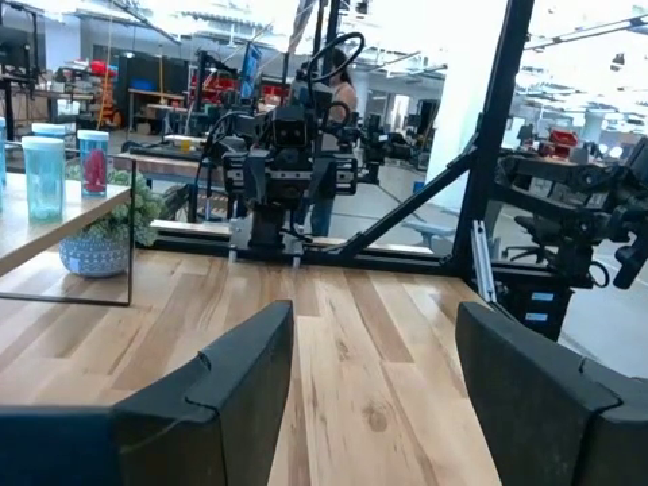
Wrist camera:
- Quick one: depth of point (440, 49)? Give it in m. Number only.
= 4.149
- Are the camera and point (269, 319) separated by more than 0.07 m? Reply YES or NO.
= YES
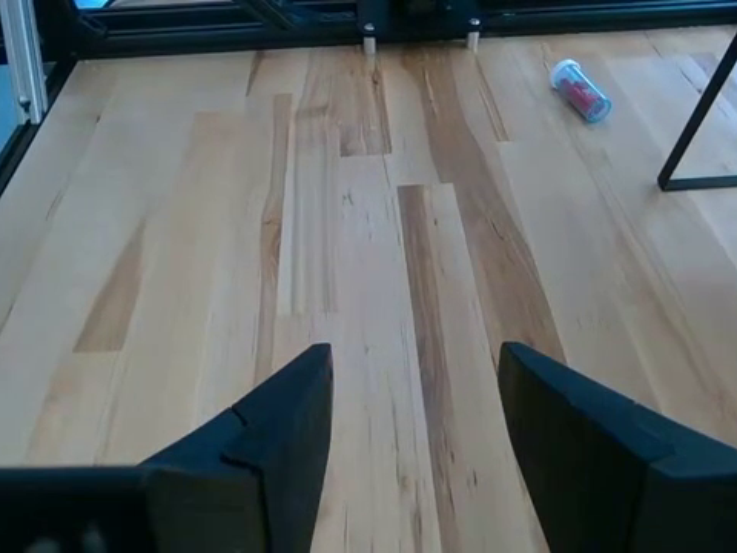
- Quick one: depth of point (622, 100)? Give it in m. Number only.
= 0.450
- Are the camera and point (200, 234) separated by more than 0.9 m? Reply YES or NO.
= NO
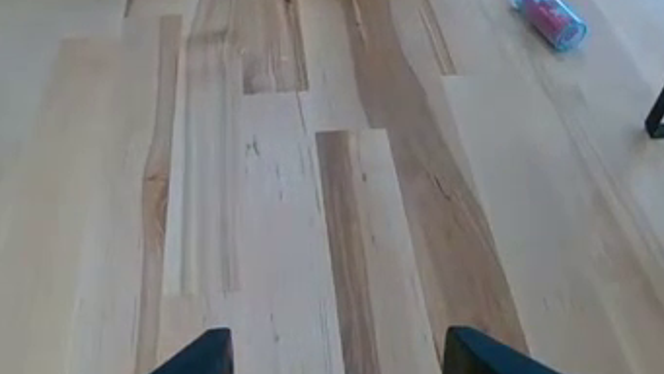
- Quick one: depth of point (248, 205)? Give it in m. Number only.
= 0.354
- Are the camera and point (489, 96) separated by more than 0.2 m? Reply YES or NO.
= YES
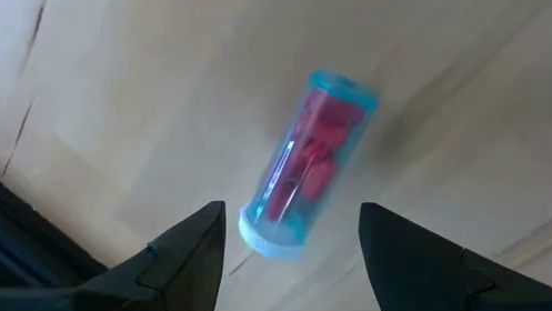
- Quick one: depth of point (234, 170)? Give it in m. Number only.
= 0.144
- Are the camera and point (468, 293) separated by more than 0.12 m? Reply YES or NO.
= NO
